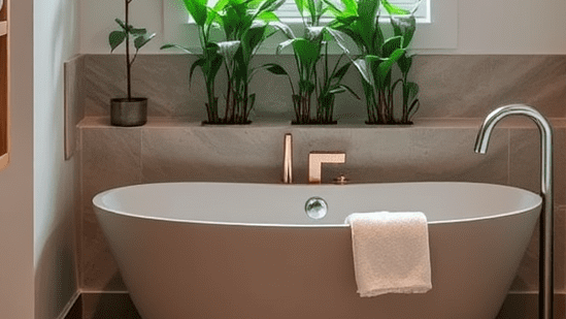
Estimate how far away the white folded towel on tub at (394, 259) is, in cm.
370.9
